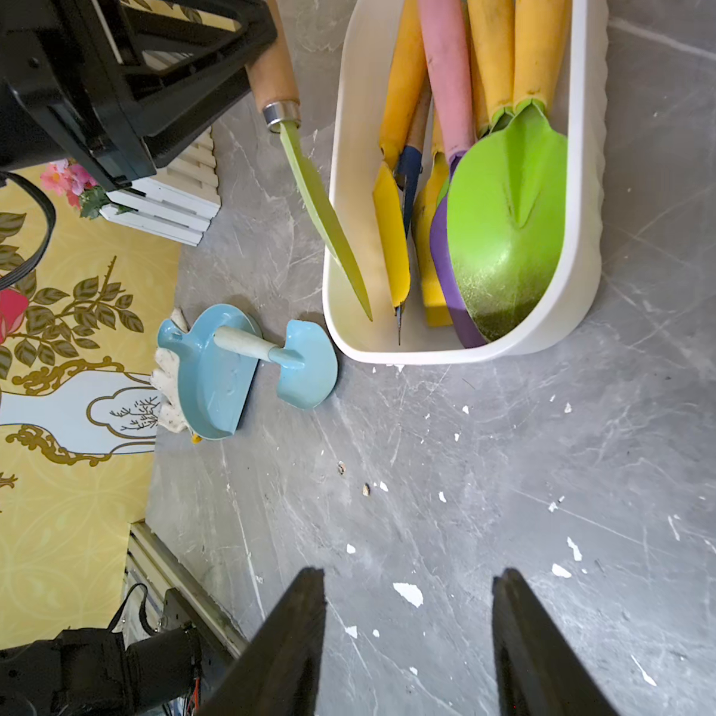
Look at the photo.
For the fingers to line up with the white storage box at column 590, row 186, the hand should shift 3.1 inches right.
Projected onto the approach axis, the distance from the fingertips to the white storage box at column 590, row 186 comes to 4.9 inches.
The light blue shovel at column 305, row 371 lies ahead of the gripper tips, along the gripper axis, by 10.8 inches.
To line up with the light blue shovel at column 305, row 371, the gripper must shift left.
